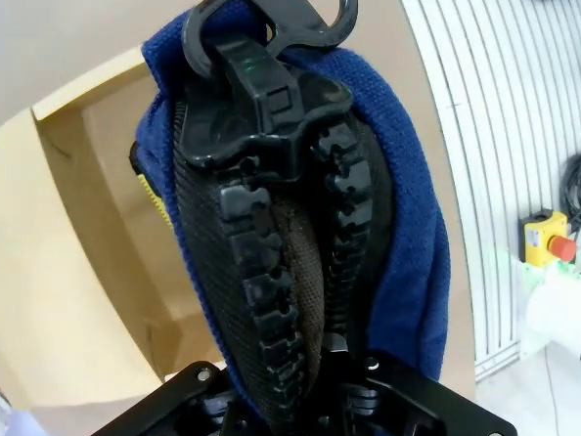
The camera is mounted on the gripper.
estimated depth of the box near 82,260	22.3 centimeters
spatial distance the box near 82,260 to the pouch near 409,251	22.5 centimeters
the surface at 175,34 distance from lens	7.1 centimeters
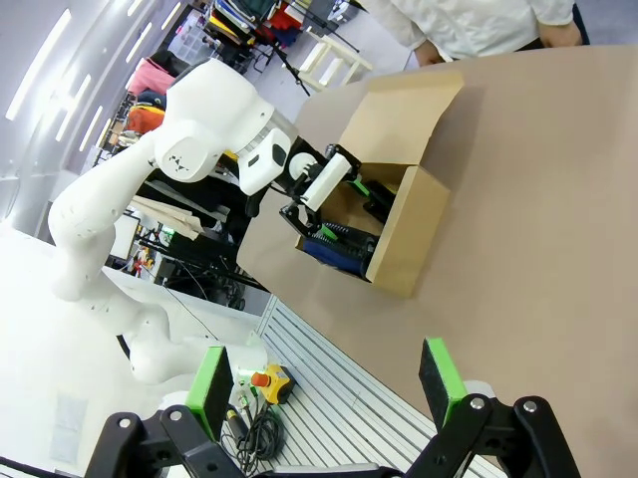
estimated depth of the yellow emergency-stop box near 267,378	89.1 centimeters
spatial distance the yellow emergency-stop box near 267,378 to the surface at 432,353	83.5 centimeters
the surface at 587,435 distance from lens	26.3 centimeters
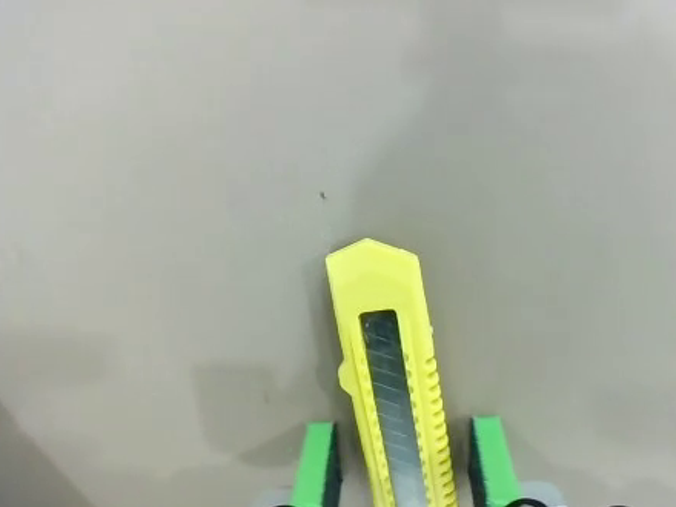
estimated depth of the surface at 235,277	14.6 centimeters
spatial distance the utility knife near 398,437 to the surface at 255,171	8.0 centimeters
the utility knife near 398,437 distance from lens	14.6 centimeters
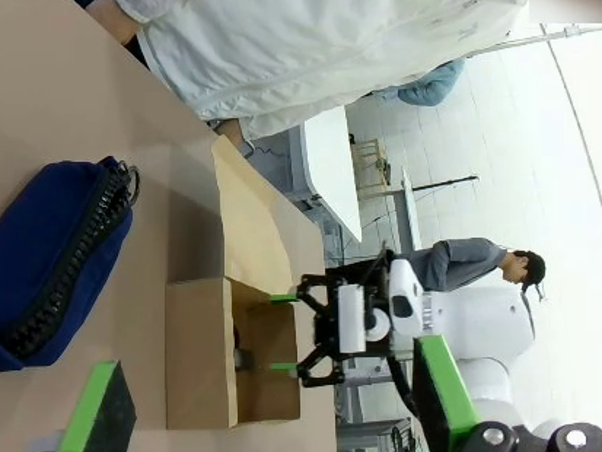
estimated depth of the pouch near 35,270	34.3 centimeters
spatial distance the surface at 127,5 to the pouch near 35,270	49.2 centimeters
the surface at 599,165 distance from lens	417.6 centimeters
